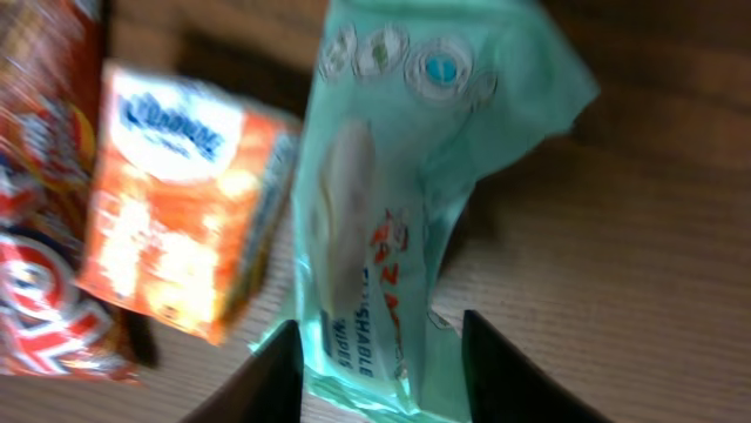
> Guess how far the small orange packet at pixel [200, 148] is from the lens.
0.102m
